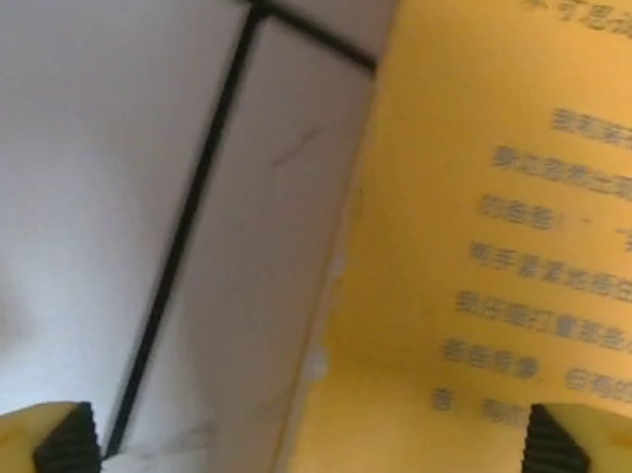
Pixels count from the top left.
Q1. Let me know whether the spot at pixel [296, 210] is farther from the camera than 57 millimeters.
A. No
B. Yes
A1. B

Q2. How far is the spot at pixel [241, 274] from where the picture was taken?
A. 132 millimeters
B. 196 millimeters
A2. A

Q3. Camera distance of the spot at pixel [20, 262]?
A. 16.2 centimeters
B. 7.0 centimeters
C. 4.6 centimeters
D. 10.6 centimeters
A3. D

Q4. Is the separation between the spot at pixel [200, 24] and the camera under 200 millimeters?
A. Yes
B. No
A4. A

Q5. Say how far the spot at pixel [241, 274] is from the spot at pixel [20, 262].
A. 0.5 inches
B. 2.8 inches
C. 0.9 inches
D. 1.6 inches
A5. D

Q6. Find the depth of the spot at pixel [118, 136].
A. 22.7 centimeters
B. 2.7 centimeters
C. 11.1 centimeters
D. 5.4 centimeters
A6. C

